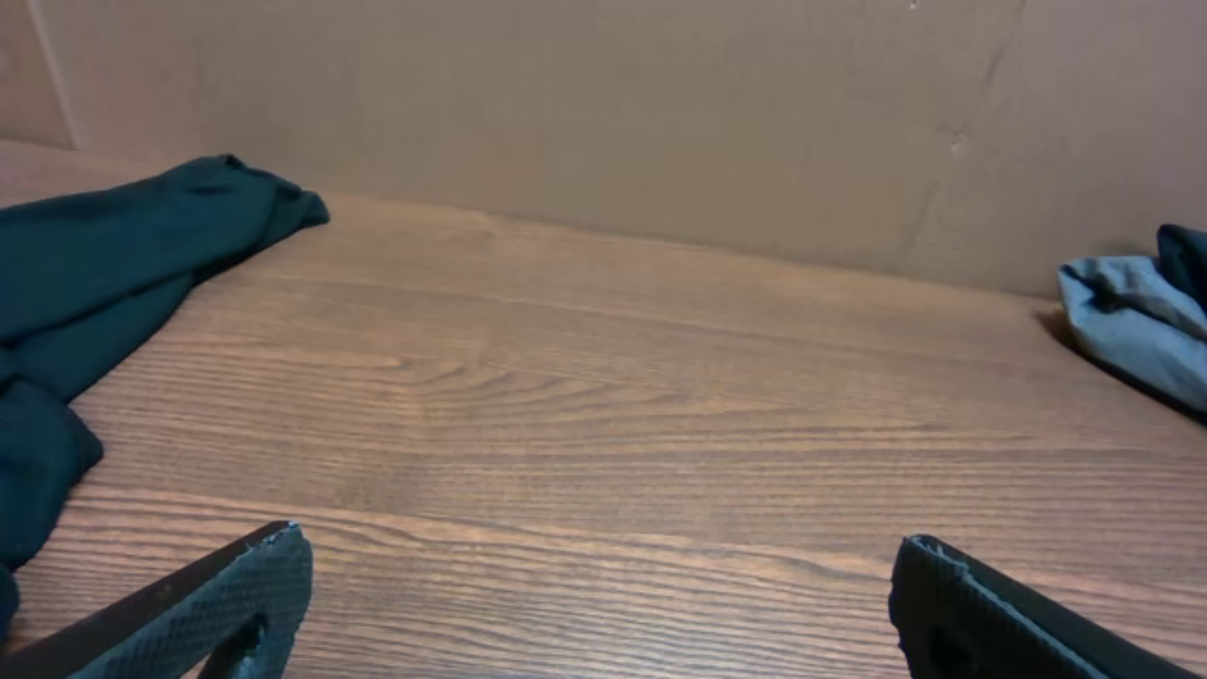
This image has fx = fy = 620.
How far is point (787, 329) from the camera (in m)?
0.511
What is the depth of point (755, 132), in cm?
57.3
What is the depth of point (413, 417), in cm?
34.3
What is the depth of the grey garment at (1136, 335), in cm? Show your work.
Actual span ≈ 8.6 cm
Endpoints: (1119, 368), (1165, 281)
Apparent span = √((1165 - 1119)² + (368 - 281)²) = 98 px
Distance = focal length · actual span / apparent span = 620 · 8.6 / 98 = 54.4 cm
